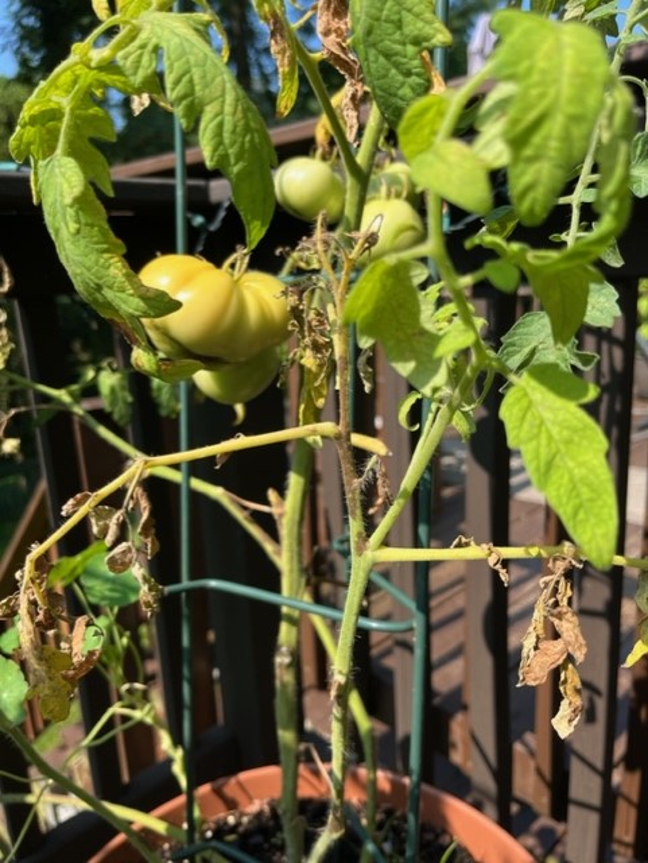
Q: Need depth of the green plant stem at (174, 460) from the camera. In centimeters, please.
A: 55
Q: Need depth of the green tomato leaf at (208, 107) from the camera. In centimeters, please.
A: 48
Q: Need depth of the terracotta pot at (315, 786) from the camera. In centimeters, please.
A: 93
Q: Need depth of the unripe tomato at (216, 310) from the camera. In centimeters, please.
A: 68
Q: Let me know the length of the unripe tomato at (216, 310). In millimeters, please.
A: 92
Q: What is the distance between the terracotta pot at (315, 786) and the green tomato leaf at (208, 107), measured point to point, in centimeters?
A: 62
